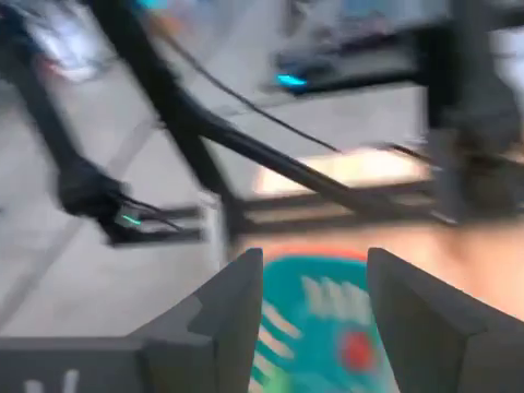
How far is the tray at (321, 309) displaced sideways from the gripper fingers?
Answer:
32 mm right
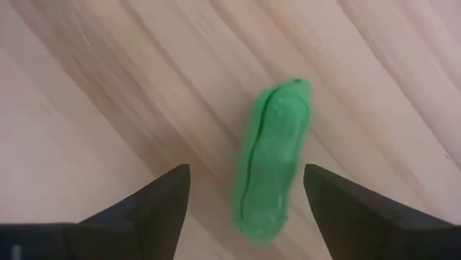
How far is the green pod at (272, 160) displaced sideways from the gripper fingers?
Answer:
11 mm right
